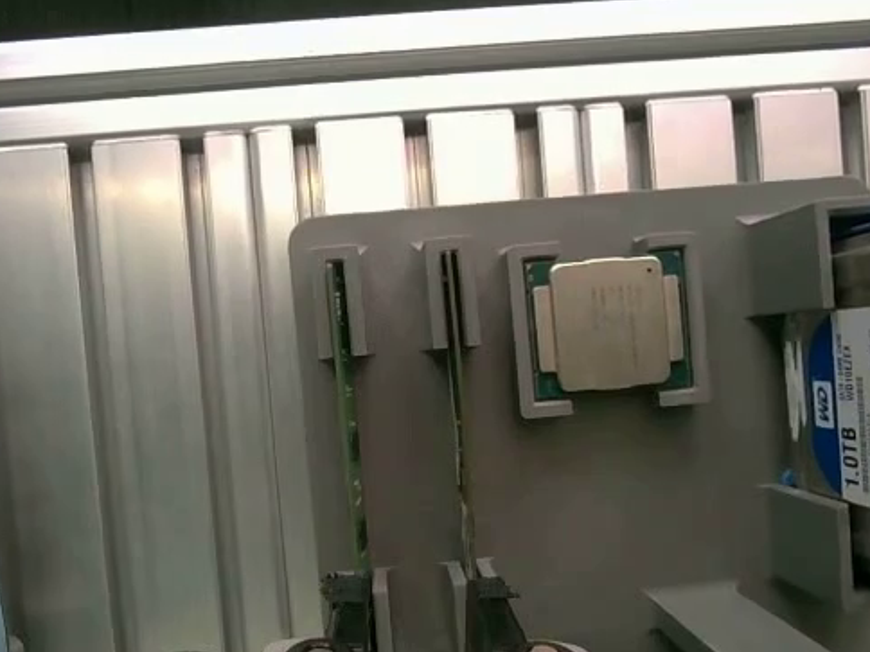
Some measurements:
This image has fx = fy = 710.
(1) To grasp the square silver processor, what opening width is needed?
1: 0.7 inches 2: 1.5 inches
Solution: 2
